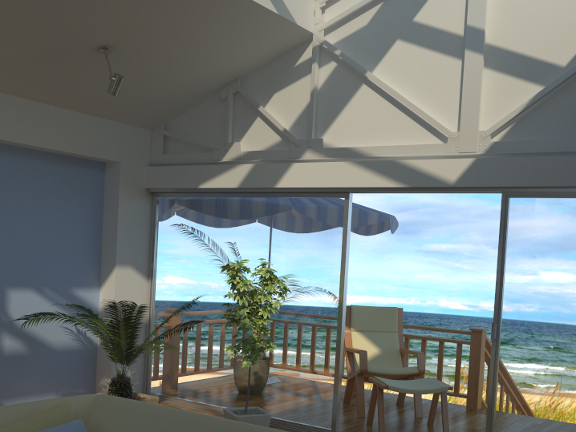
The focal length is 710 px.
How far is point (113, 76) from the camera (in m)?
5.160
